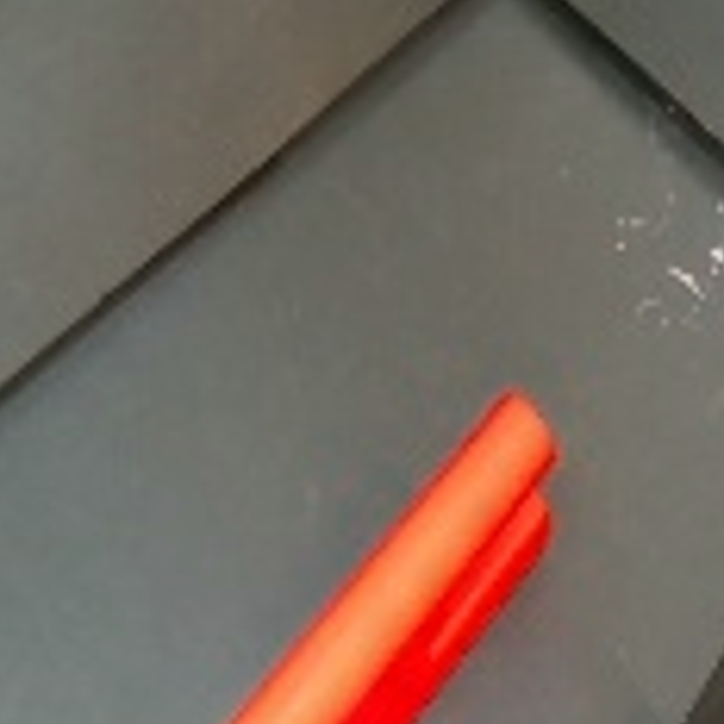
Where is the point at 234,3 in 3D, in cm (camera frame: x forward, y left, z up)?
(34.9, 4.5, 9.6)

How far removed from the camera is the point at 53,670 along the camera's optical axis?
0.986 ft

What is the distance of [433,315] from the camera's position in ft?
1.102

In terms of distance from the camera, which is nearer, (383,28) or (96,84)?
(96,84)

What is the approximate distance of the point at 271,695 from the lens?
0.777ft

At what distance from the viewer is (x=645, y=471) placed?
0.304m

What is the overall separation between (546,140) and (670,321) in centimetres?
7.4

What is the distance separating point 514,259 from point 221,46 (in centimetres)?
11.8

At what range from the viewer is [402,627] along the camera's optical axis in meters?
0.243

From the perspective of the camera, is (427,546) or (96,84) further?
(96,84)

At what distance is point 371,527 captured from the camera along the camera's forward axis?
12.08 inches

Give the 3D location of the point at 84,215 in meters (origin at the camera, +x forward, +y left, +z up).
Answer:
(0.337, 0.092, 0.037)

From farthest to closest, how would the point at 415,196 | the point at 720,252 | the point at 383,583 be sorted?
the point at 415,196 > the point at 720,252 > the point at 383,583

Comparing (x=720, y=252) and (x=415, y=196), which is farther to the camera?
(x=415, y=196)

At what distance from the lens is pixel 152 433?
1.077 ft

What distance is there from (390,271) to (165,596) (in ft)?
0.358

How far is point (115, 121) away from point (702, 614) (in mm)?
224

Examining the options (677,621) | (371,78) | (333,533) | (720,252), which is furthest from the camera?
(371,78)

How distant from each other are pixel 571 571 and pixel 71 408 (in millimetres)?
166

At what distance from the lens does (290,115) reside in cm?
36.2

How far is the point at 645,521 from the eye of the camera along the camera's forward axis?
0.298 m

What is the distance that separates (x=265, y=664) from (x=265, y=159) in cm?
13.8

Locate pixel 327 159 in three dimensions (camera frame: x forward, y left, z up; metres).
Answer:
(0.367, 0.012, 0.057)
